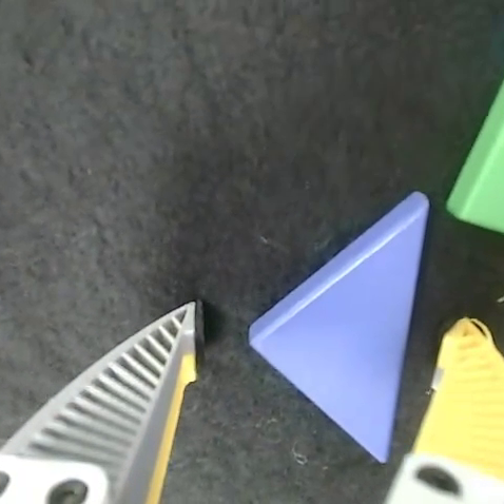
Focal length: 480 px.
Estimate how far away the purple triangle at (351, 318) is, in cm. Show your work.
Physical size: about 3.0 cm
Edges: (273, 306), (408, 328)
Size in the image = sqrt((408 - 273)^2 + (328 - 306)^2) = 137 px
Depth = focal length * physical size / size in the image = 480 * 3.0 / 137 = 10.5 cm
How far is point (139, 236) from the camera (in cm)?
10.2
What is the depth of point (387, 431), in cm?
11.6
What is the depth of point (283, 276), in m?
0.105
